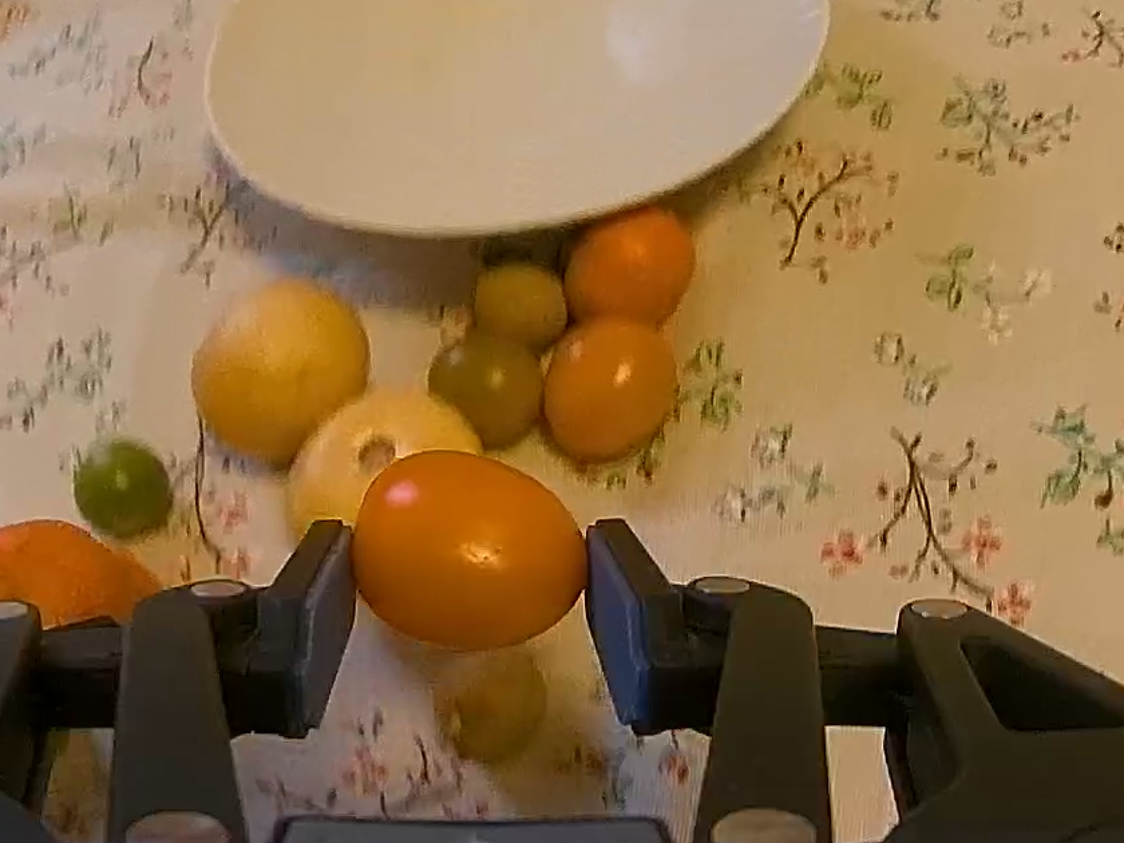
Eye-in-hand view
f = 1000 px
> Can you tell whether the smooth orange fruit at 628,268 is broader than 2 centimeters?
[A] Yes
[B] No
A
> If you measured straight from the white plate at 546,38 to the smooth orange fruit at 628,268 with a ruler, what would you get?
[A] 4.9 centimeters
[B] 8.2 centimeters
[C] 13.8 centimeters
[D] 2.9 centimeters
C
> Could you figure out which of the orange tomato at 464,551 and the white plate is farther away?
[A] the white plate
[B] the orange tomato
A
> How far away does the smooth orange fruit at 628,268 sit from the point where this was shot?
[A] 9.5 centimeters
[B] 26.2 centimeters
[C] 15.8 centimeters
B
